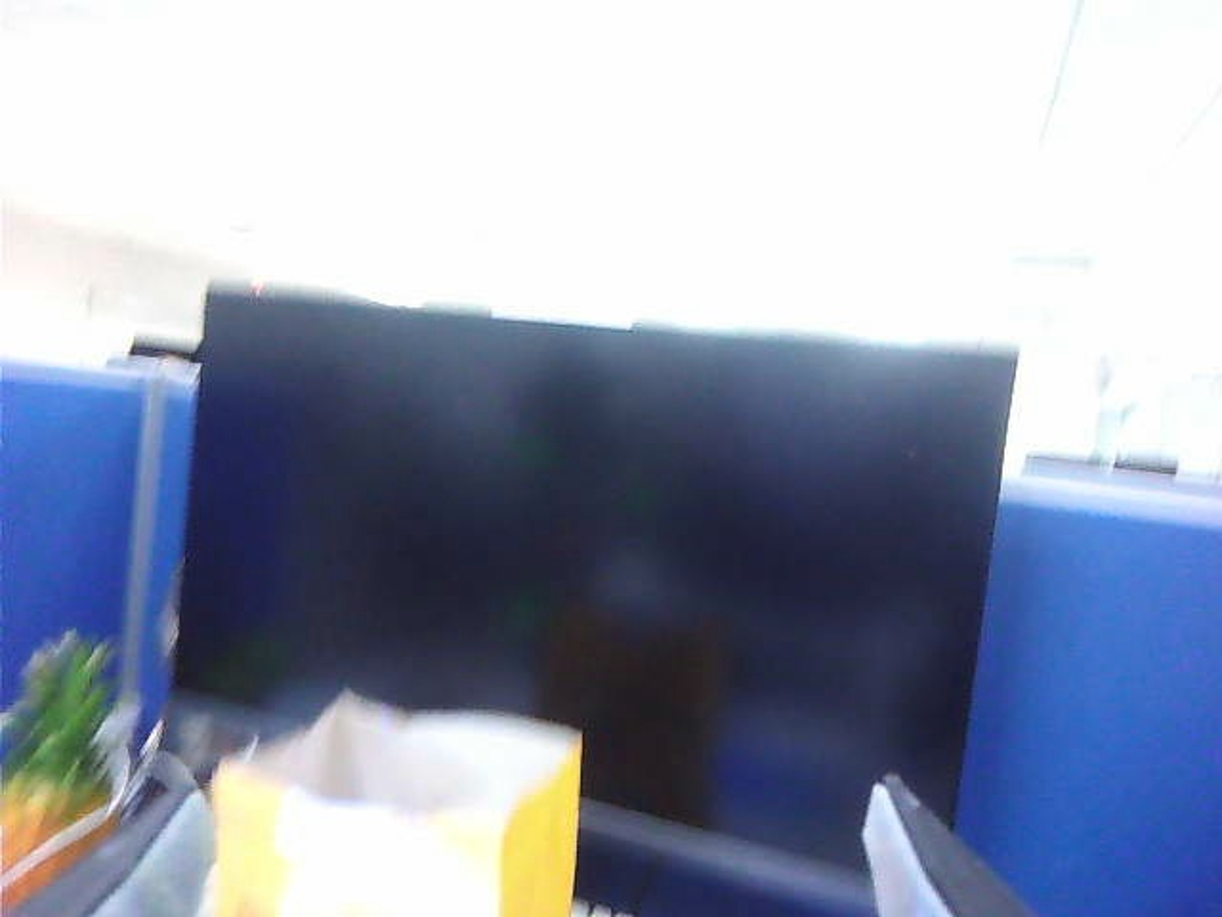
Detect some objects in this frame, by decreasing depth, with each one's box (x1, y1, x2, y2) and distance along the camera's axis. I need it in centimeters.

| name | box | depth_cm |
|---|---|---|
| blue partition panel | [0, 363, 195, 734] | 87.1 |
| blue partition panel | [959, 476, 1222, 917] | 61.4 |
| black monitor | [178, 288, 1014, 865] | 57.3 |
| yellow cardboard box | [212, 693, 580, 917] | 45.3 |

